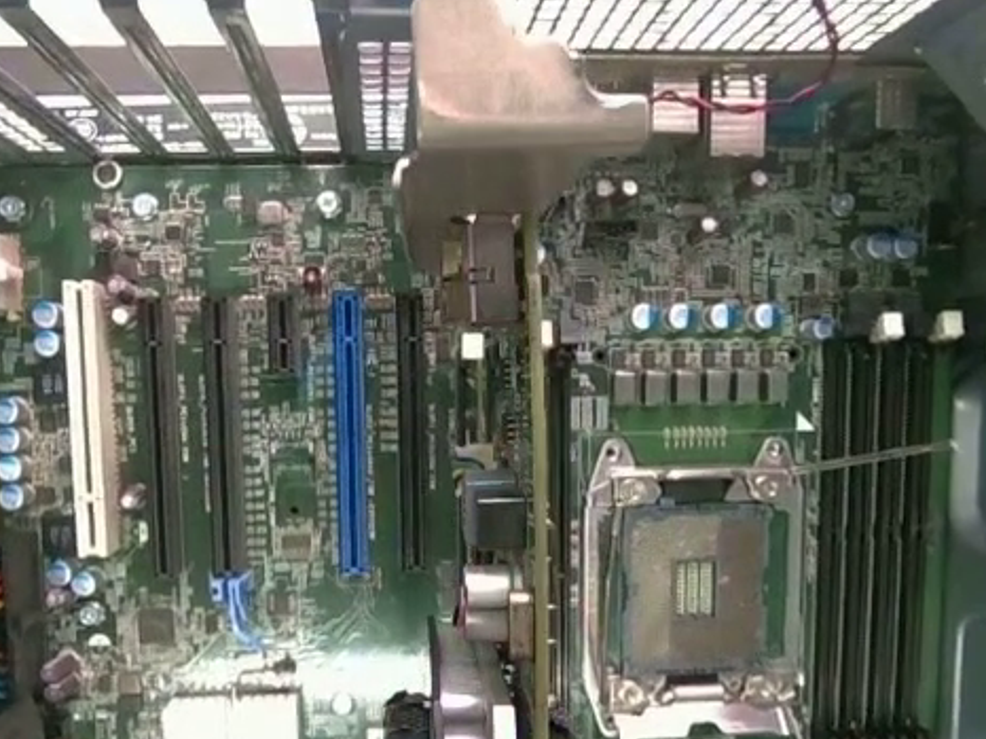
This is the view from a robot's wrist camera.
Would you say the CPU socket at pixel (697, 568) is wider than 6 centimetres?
yes
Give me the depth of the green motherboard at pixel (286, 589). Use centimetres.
27.9 centimetres
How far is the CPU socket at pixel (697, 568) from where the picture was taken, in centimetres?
28.5 centimetres
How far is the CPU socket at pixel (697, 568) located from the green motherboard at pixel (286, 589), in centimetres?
14.0 centimetres
